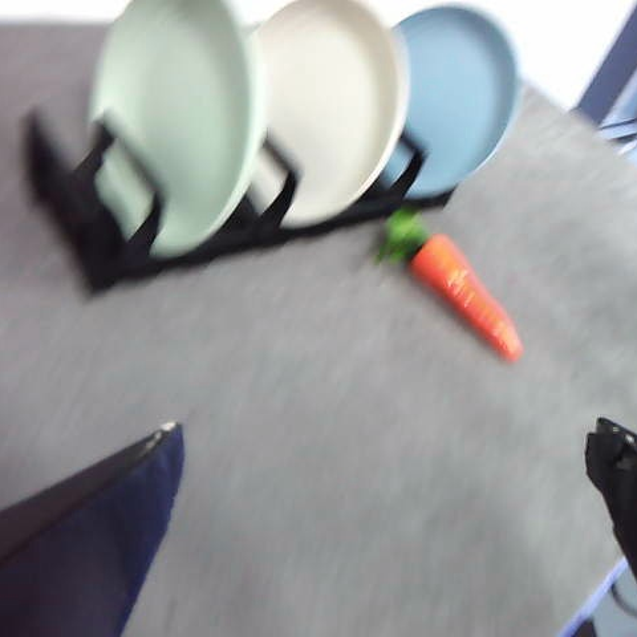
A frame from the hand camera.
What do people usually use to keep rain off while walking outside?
An umbrella or a raincoat.
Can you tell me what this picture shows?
A black rack holding three pastel plates stands on a grey surface near an orange carrot with a green top, with dark gripper jaws at the edges.
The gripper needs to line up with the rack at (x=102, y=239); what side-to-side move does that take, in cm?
left 21.4
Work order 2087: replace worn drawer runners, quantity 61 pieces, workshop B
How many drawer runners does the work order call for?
The work order calls for 61 pieces.
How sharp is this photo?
Rather blurry, especially toward the left.
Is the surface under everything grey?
Yes, it's grey.
